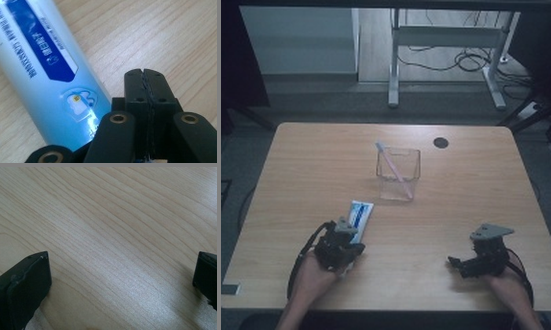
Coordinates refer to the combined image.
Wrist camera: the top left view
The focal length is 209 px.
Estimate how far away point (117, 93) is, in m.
0.129
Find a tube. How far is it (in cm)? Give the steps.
Location: (28, 51)
Endpoints: (1, 66), (66, 24)
Size in the image = √((66 - 1)² + (66 - 24)²) = 77 px
True size ≈ 4.0 cm
Depth = focal length × true size / size in the image = 209 × 4.0 / 77 = 10.9 cm
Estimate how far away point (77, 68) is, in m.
0.102
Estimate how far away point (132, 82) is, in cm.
9.7
